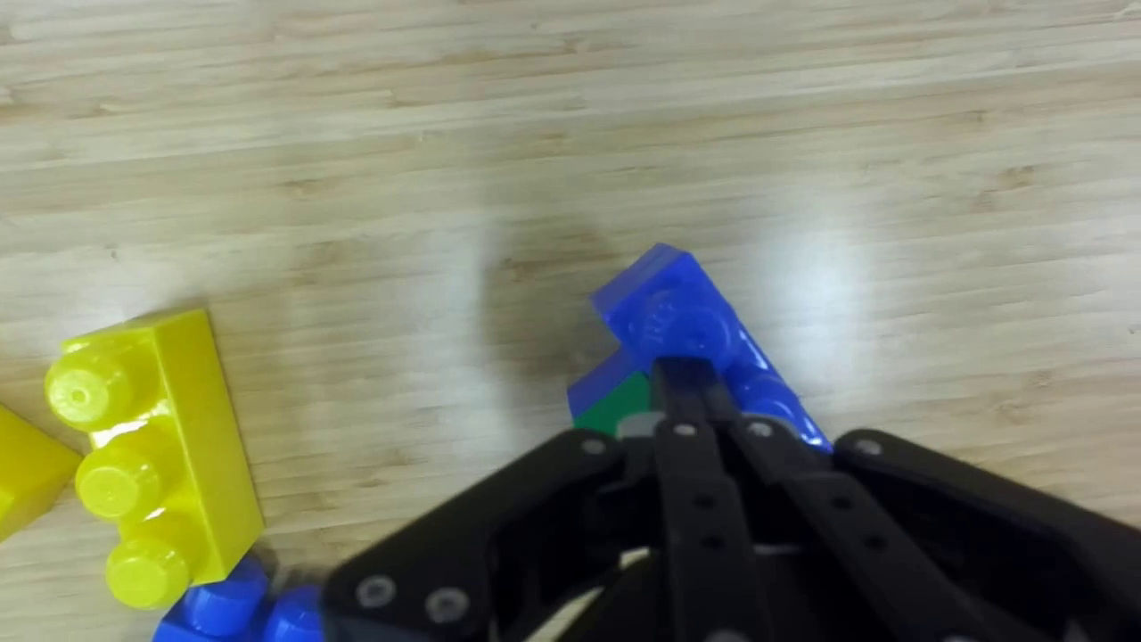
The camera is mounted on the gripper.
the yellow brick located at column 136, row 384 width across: 0.056 meters.
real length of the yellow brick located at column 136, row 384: 0.092 meters.
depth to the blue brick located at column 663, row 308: 0.168 meters.
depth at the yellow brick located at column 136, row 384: 0.213 meters.
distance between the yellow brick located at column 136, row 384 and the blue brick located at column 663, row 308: 0.173 meters.
